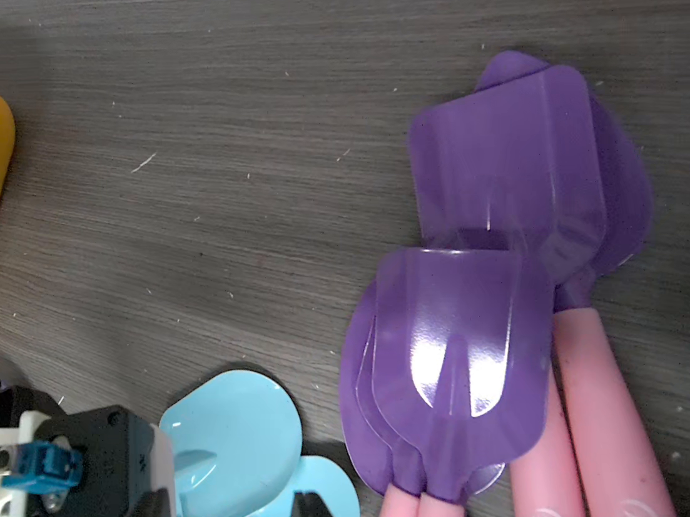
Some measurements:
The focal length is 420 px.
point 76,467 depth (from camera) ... 4.4 inches
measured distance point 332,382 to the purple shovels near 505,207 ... 4.5 inches
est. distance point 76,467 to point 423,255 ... 6.2 inches
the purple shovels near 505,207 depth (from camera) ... 8.2 inches
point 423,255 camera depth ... 8.0 inches
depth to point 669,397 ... 8.2 inches
